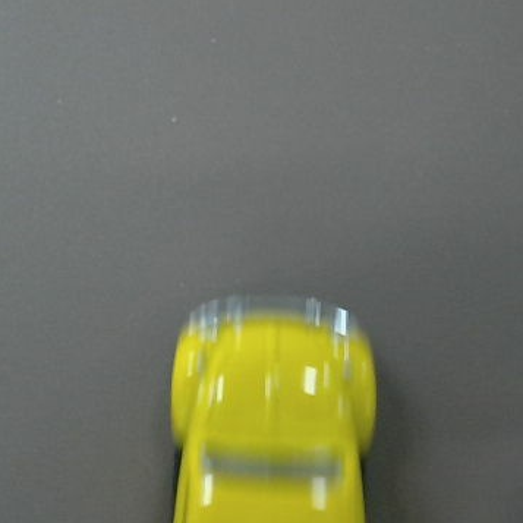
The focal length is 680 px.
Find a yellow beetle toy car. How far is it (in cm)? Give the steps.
Location: (274, 384)
Opposite edges: (181, 455), (359, 462)
Apparent span = sqrt((359 - 181)^2 + (462 - 455)^2) = 178 px
Actual span ≈ 3.7 cm
Distance = focal length * actual span / apparent span = 680 * 3.7 / 178 = 14.1 cm
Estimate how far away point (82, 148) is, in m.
0.204
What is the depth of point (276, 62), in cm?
20.7
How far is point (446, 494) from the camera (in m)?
0.174
